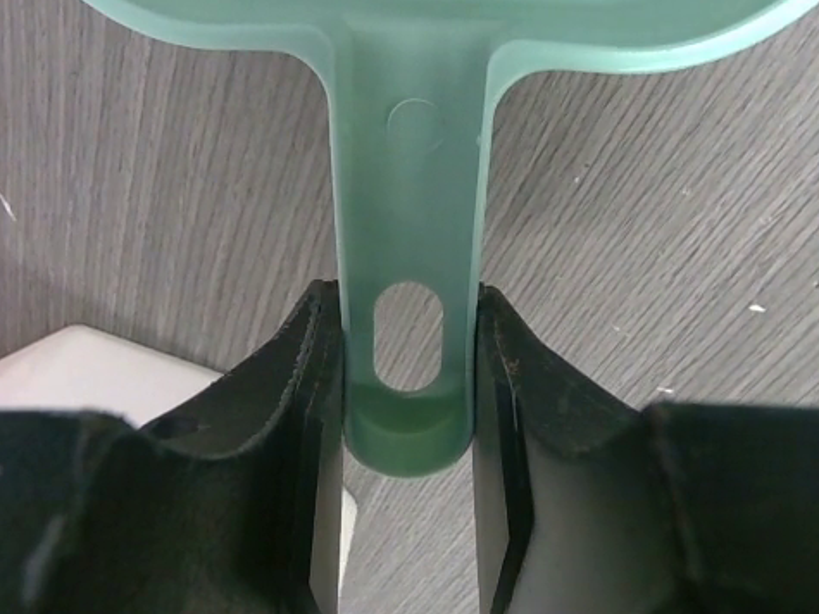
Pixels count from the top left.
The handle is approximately 2.4 centimeters in width.
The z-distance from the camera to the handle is 10.6 centimeters.
